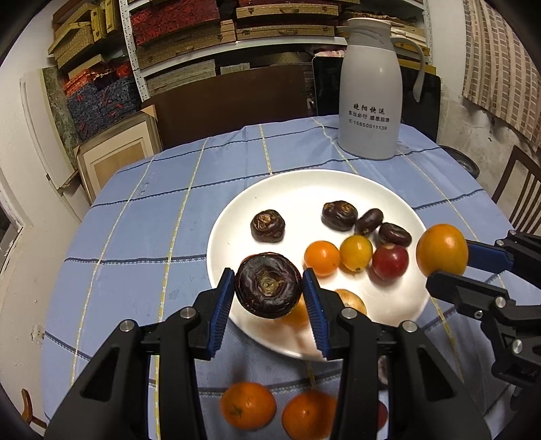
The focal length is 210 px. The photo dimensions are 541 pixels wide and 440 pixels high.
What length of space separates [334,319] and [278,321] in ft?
0.373

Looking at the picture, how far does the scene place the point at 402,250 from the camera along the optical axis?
0.173m

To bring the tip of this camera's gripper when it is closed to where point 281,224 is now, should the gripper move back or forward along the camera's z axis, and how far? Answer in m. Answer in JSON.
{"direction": "forward", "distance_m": 0.113}

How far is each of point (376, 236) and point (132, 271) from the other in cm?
33.3

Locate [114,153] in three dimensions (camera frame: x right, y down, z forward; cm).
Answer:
(-88.0, -39.7, 91.0)

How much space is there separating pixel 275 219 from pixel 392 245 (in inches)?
5.31

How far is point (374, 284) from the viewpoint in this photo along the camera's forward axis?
0.193m

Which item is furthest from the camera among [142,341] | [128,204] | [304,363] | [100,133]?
[100,133]

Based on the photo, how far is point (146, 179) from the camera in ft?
1.424

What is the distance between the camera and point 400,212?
0.770 feet

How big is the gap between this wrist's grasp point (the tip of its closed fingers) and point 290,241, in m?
0.121

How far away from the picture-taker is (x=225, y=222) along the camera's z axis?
248 millimetres

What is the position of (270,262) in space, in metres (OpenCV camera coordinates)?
(0.002, 0.023, 0.121)

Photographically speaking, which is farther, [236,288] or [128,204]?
[128,204]

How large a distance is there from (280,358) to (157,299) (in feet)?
0.523

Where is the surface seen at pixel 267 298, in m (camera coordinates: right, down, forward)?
(0.000, 0.042, 0.110)

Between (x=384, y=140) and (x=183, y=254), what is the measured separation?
16.06 inches

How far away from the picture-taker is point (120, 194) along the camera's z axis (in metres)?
0.404

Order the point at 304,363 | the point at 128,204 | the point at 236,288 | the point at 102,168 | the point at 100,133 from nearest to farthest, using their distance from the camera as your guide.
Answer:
the point at 236,288 → the point at 304,363 → the point at 128,204 → the point at 100,133 → the point at 102,168

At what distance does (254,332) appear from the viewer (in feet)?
0.491

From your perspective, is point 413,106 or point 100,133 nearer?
point 100,133

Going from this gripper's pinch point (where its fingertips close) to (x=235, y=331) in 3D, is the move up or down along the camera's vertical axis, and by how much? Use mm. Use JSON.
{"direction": "down", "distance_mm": 73}

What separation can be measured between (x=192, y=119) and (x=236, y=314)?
42.43 inches

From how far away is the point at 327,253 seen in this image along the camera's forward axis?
0.636 ft

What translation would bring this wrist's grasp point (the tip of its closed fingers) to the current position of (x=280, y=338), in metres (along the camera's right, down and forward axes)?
(0.010, 0.061, 0.023)

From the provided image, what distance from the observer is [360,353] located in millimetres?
54

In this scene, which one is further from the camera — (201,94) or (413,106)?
(413,106)
